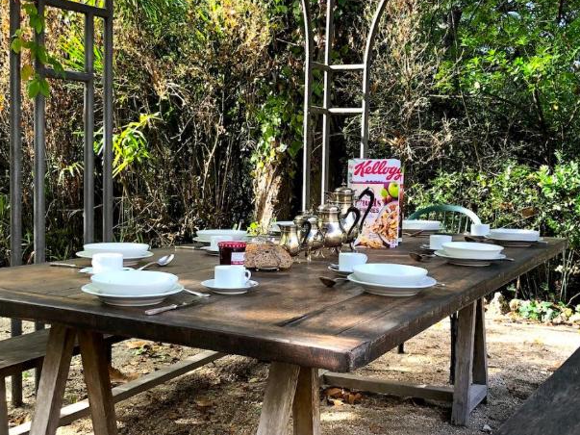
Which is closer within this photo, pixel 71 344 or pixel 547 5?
pixel 71 344

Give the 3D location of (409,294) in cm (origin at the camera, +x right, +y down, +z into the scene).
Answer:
(33, 22, 202)

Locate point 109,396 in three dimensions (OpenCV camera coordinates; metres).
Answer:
(-0.58, 0.57, 2.34)

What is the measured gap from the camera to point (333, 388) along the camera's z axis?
11.8 ft

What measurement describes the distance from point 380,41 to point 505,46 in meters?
1.57

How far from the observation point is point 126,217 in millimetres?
6245

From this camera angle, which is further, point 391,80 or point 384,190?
point 391,80

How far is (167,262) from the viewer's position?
253 centimetres

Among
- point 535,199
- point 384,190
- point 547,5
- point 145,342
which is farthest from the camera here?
point 547,5

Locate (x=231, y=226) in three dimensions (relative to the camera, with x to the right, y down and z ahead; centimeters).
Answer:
(-50, 8, 623)

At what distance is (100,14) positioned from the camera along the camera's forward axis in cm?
326

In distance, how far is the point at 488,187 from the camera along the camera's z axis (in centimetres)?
582

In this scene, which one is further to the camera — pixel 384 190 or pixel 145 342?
pixel 145 342

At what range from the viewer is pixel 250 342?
153 centimetres

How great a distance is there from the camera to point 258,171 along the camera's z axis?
5.93 m

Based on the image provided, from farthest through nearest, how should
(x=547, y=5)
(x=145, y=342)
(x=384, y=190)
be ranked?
(x=547, y=5) > (x=145, y=342) > (x=384, y=190)

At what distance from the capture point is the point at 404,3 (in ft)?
19.5

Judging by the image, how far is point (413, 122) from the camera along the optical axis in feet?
20.7

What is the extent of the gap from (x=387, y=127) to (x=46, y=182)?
2.97 meters

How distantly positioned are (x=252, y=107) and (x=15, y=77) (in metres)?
3.05

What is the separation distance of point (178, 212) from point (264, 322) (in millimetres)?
4683

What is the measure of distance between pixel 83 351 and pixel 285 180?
3.77 meters

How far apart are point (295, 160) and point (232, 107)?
70 cm
